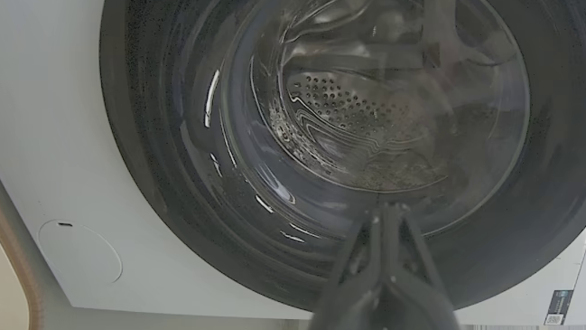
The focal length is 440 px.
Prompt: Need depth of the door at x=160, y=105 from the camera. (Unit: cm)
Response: approximately 47cm

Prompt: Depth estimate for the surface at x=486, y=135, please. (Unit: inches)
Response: approximately 18in

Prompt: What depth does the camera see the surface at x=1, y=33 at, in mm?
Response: approximately 508mm

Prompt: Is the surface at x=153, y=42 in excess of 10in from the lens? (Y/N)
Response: Y

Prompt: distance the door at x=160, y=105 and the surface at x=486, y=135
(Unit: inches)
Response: approximately 13in

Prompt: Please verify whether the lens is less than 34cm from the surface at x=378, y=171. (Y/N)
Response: N

